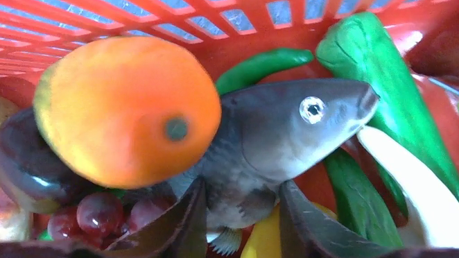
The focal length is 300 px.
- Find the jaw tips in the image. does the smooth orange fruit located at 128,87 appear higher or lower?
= higher
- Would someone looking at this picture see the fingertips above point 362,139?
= no
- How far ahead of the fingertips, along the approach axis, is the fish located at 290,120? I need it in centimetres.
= 0.8
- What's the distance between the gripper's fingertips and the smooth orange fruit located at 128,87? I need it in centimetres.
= 7.4
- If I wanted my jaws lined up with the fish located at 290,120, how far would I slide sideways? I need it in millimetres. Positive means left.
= -19
